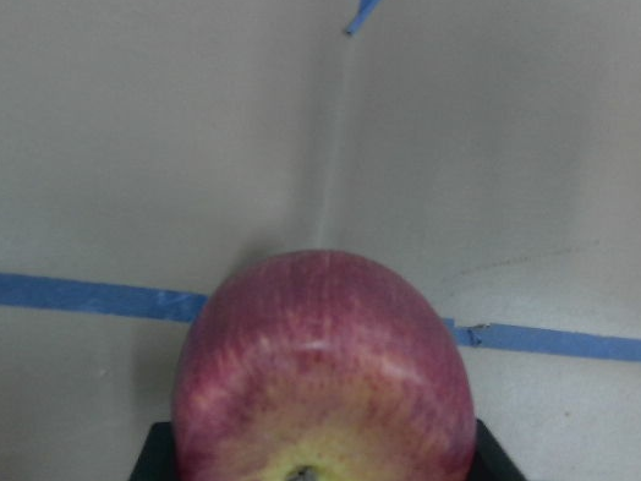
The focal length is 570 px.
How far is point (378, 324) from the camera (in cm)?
13.8
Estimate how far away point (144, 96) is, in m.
0.179
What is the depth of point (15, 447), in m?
0.178
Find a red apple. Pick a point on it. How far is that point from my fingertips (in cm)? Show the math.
Where the fingertips would meet: at (314, 443), depth ≈ 16.0 cm
Red apple: at (322, 405), depth ≈ 13.3 cm
Ahead = object depth − fingertip depth = 13.3 − 16.0 = -2.7 cm
Right of the fingertips ≈ 0.0 cm
Down from the fingertips ≈ -1.8 cm
Distance = √(ahead² + right² + down²) = √((-2.7)² + 0.0² + (-1.8)²) = 3.2 cm
